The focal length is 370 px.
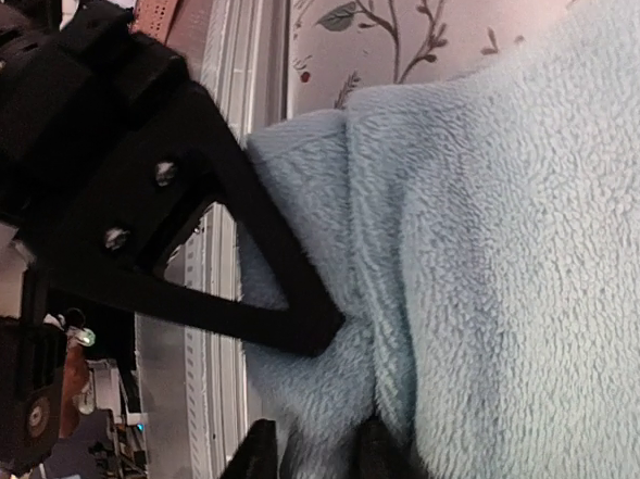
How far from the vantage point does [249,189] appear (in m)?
0.096

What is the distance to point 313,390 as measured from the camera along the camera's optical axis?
9.2 centimetres

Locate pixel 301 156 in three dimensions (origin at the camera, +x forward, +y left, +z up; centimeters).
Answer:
(9.8, 0.5, 2.2)

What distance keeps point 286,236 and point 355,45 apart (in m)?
0.088

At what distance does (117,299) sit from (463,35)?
0.120 metres

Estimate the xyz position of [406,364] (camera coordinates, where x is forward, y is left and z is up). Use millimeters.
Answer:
(86, -22, -31)

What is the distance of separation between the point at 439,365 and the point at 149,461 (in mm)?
664

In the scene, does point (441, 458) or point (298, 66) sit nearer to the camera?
point (441, 458)

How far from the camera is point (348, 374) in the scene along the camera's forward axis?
0.092m

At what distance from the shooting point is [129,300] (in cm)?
8.6

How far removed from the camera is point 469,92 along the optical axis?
8.1 cm

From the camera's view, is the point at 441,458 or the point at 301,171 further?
the point at 301,171

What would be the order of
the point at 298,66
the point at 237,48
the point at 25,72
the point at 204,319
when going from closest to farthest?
1. the point at 25,72
2. the point at 204,319
3. the point at 298,66
4. the point at 237,48

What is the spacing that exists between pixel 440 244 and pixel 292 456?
67mm

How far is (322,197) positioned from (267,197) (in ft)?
0.048

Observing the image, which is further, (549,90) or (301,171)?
(301,171)

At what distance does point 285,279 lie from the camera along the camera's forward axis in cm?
9.7

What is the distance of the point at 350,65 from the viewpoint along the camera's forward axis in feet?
0.443

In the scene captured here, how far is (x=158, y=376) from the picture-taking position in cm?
41.5

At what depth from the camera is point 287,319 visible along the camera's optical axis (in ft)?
0.316

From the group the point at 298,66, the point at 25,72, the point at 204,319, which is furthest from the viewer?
the point at 298,66

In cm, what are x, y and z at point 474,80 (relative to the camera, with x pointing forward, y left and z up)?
(8.1, -3.8, 3.9)

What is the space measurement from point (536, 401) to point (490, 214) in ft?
0.138
